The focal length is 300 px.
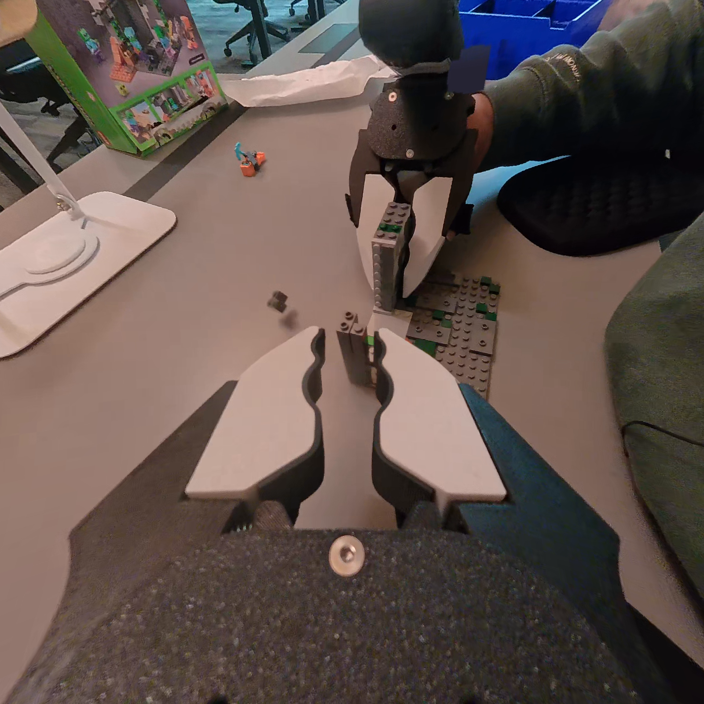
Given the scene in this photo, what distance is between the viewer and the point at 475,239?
0.295 m

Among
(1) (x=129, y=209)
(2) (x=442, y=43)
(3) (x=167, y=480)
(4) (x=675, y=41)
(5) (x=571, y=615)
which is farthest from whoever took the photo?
(1) (x=129, y=209)

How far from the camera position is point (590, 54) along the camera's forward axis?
0.809ft

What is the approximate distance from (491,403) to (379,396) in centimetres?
13.8

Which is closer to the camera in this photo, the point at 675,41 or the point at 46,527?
the point at 46,527

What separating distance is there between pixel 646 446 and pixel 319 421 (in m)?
0.195

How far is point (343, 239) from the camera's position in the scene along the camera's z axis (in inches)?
12.28

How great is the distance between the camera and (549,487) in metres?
0.065

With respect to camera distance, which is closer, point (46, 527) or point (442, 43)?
point (442, 43)

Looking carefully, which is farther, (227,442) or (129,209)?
(129,209)

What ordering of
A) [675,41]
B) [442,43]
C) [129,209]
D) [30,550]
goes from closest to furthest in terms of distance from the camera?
[442,43], [30,550], [675,41], [129,209]

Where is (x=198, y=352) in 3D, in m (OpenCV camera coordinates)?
(-0.130, 0.000, 0.252)

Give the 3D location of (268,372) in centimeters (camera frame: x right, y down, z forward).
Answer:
(-2.7, 0.7, 9.7)

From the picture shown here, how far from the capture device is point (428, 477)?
6.6 cm

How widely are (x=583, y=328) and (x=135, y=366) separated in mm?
367

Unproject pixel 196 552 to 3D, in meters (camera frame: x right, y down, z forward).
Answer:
(-0.026, 0.033, 0.049)

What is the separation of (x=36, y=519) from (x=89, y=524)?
52mm

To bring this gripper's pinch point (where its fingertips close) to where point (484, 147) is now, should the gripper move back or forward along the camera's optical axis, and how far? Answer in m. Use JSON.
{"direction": "forward", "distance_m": 0.115}

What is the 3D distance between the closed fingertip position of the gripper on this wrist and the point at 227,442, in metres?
0.083

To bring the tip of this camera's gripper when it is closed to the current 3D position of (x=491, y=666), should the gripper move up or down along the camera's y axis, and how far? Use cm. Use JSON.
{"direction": "down", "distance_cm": 5.0}

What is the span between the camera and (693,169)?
29.1 cm

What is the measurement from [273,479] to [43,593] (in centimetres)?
22.4

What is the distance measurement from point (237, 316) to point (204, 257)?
0.322ft

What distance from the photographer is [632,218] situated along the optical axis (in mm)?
263

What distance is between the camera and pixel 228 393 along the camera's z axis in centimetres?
8.7

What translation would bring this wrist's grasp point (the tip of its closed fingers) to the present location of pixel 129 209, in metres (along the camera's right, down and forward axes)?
(-0.276, -0.169, 0.225)

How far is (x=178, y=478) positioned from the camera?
0.211 feet
